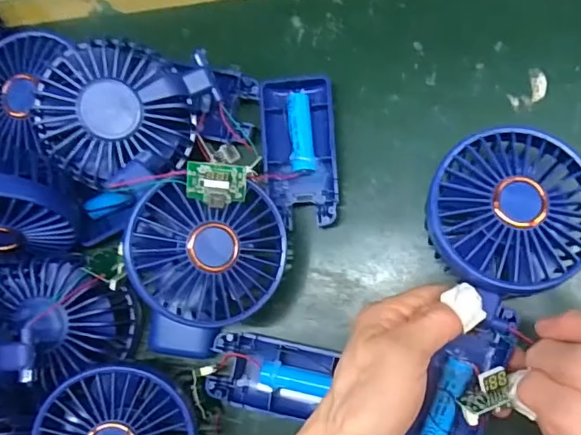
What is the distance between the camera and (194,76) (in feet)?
1.059

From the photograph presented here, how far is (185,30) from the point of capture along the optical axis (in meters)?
0.376

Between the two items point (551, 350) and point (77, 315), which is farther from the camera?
point (77, 315)

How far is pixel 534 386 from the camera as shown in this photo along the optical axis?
0.205 meters

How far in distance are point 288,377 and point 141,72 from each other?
194 mm

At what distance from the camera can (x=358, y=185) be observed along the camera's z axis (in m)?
0.327

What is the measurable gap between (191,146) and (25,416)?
0.186 meters

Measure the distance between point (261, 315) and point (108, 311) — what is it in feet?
0.307

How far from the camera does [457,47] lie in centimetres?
32.3

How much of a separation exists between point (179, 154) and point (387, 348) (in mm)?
179

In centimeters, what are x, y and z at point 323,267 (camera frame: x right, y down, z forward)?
(2.2, 3.3, 32.6)

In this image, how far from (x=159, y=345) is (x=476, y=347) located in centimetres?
19.7

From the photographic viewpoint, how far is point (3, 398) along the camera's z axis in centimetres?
29.9

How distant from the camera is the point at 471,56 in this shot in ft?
1.049

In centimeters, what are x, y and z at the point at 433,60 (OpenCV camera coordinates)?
(9.0, -9.7, 32.5)

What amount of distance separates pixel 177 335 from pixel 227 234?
3.36 inches

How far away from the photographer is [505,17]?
31.7 centimetres

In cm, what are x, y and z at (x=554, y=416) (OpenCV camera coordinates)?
(10.7, 8.0, 19.2)

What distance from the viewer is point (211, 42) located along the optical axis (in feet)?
1.216

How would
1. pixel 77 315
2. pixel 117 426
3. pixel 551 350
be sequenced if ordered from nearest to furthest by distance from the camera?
pixel 551 350
pixel 117 426
pixel 77 315

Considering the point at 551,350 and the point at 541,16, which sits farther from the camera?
the point at 541,16

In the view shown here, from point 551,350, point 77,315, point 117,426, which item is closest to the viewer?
point 551,350

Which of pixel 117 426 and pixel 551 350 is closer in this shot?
pixel 551 350
